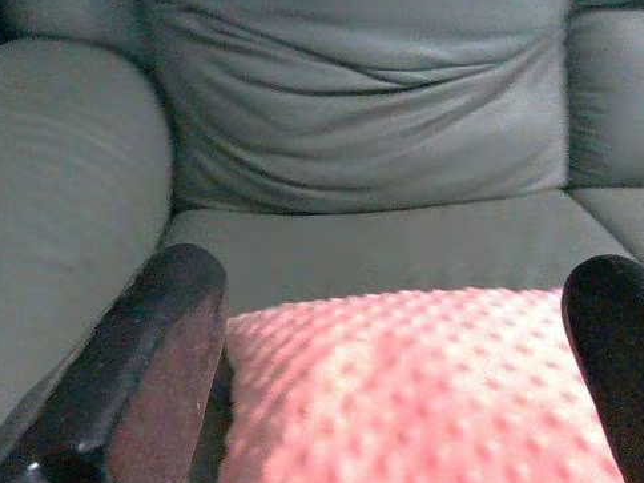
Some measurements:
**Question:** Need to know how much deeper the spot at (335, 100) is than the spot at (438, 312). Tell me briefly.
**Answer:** by 211 mm

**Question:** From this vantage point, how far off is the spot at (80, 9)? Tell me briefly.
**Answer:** Its depth is about 623 mm.

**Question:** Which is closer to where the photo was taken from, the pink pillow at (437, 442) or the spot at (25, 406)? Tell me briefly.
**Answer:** I'd say the spot at (25, 406).

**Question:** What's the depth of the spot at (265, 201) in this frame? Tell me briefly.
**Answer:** Estimated at 642 mm.

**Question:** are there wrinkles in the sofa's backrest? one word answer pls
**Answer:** Yes

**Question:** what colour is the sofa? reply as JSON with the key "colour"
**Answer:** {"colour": "grey"}

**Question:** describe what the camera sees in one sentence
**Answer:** A bumpy-textured pink cushion-like object sits between two dark gripper fingers, in front of a grey sofa.

